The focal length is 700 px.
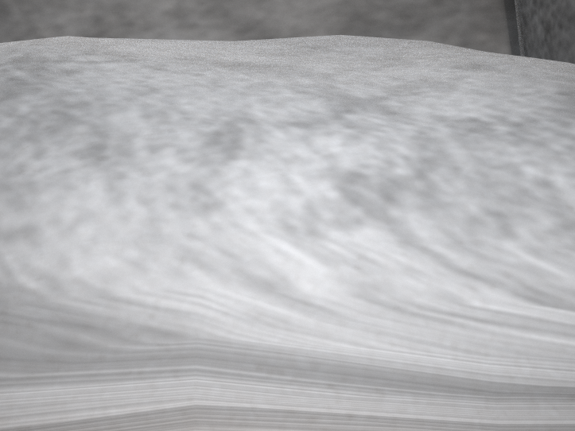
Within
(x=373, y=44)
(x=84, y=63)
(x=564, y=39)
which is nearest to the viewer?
(x=84, y=63)

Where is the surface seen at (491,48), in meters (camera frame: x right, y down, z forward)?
(0.13, -0.10, 0.43)

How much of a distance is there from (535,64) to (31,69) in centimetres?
17

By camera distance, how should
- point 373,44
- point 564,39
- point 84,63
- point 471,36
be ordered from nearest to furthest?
1. point 84,63
2. point 373,44
3. point 564,39
4. point 471,36

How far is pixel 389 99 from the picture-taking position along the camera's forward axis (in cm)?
21

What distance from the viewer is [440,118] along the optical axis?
0.64 feet

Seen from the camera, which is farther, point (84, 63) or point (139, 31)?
point (139, 31)

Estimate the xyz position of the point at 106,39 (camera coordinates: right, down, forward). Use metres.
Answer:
(-0.07, -0.07, 0.28)

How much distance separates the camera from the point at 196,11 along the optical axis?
0.43 meters

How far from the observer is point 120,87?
0.20 m

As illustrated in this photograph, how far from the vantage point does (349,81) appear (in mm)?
224

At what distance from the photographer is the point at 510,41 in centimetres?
43

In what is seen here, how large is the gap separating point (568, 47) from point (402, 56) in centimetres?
15

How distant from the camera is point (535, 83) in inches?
8.4

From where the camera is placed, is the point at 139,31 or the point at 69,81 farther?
the point at 139,31

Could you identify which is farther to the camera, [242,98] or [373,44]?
[373,44]

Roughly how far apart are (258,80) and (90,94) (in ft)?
0.17

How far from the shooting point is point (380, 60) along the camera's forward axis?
0.27 m

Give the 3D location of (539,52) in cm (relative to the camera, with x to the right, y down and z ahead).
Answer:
(14, -9, 39)

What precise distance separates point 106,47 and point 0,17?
0.76 ft

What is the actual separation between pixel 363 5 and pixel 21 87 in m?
0.28

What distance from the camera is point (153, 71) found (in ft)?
0.72

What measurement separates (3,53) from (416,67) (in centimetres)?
14
